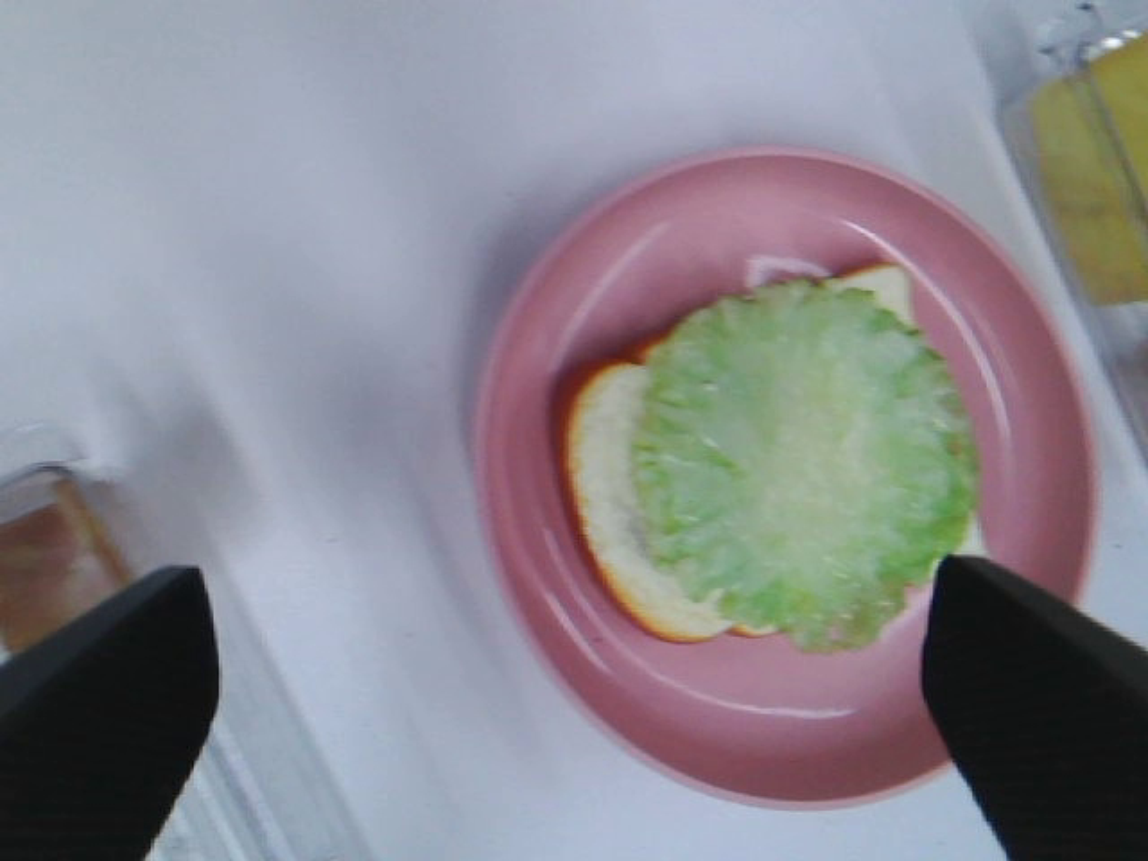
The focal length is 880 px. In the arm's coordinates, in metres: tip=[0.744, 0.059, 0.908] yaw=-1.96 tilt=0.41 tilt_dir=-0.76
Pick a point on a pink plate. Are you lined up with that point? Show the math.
Pink plate: at (763, 721)
Where the gripper would land: (481, 500)
Error right in the image ≈ 0.098 m
Error up in the image ≈ -0.076 m
Image right, in the arm's axes = (cos(yaw), sin(yaw)) = (cos(-1.96), sin(-1.96)) = (-0.379, -0.925)
Image up, in the arm's axes = (-sin(yaw), cos(yaw)) = (0.925, -0.379)
Move = error right × image right + error up × image up = 0.098 × (-0.379, -0.925) + (-0.076) × (0.925, -0.379) = (-0.107, -0.062) m
New position = tip + move = (0.744, 0.059) + (-0.107, -0.062) = (0.637, -0.003) m
Distance to move = √((-0.107)² + (-0.062)²) = 0.124 m
Lined up (within 0.02 m)? 0.124 ≥ 0.02, so no
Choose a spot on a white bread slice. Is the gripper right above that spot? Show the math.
White bread slice: at (607, 402)
Where the gripper would land: (481, 500)
Error right in the image ≈ 0.039 m
Error up in the image ≈ 0.030 m
Image right, in the arm's axes = (cos(yaw), sin(yaw)) = (cos(-1.96), sin(-1.96)) = (-0.379, -0.925)
Image up, in the arm's axes = (-sin(yaw), cos(yaw)) = (0.925, -0.379)
Move = error right × image right + error up × image up = 0.039 × (-0.379, -0.925) + 0.030 × (0.925, -0.379) = (0.013, -0.047) m
New position = tip + move = (0.744, 0.059) + (0.013, -0.047) = (0.757, 0.012) m
Distance to move = √(0.013² + (-0.047)²) = 0.049 m
Lined up (within 0.02 m)? 0.049 ≥ 0.02, so no
